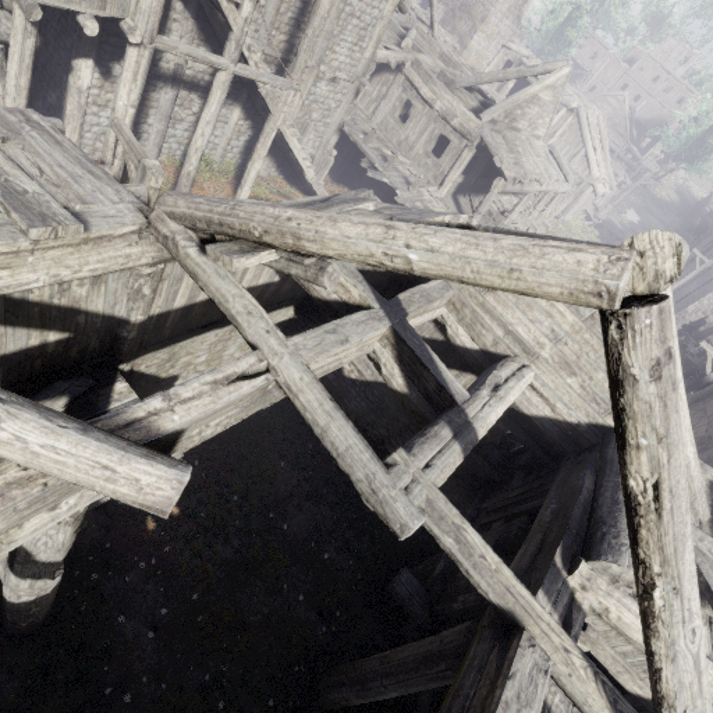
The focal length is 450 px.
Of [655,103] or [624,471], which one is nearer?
[624,471]

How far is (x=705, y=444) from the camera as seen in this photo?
14.5 m

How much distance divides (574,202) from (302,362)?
3679cm

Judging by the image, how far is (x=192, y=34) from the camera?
1276 cm

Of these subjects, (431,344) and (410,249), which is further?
(431,344)

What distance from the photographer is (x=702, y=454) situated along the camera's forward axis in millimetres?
13792

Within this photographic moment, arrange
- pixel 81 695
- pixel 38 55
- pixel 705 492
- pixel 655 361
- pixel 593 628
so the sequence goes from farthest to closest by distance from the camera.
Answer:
pixel 38 55, pixel 705 492, pixel 81 695, pixel 593 628, pixel 655 361

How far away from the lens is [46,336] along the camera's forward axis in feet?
19.0

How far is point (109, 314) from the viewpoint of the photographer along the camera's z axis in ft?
20.6

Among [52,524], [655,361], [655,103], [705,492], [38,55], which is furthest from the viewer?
[655,103]

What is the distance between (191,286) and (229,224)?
2581 millimetres

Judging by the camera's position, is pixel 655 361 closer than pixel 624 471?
Yes

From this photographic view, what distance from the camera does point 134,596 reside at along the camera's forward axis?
24.7 feet

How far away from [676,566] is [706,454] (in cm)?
1303

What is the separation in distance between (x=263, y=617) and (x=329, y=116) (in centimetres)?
1829

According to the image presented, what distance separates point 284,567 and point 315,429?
5.64 m

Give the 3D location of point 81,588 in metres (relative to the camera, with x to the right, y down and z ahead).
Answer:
(-4.57, 3.85, 7.08)

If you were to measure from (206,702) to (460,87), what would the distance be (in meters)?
24.0

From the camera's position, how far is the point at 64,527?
3.79m

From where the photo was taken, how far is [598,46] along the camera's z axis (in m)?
61.1

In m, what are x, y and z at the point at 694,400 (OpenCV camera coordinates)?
(12.62, 1.68, 17.23)

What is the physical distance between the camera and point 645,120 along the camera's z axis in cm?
6407

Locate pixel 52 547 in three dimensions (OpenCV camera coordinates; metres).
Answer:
(-2.90, 1.82, 4.06)
